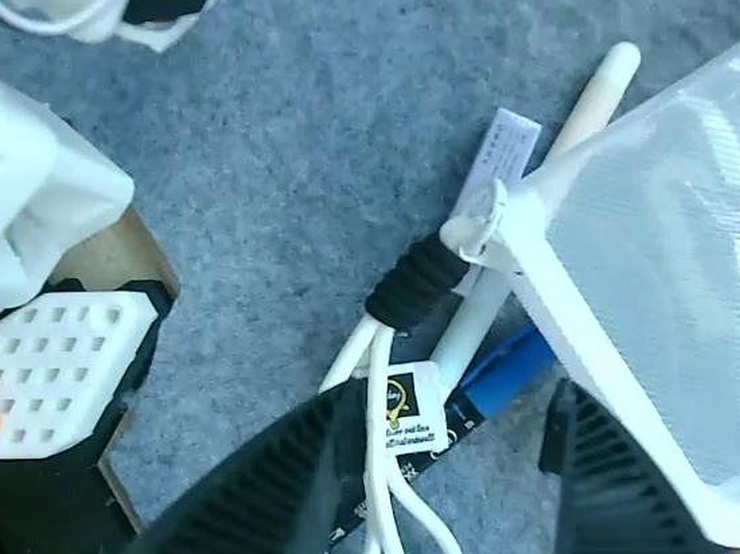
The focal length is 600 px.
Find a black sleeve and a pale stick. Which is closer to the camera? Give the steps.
Black sleeve: at (417, 287), depth: about 17.6 cm
Pale stick: at (596, 94), depth: about 20.1 cm
Compare the depths: 17.6 < 20.1
Closer to the camera: black sleeve
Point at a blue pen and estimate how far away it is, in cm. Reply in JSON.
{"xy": [506, 365], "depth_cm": 19.5}
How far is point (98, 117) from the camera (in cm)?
21.0
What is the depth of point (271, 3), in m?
0.211
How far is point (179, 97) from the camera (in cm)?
20.9
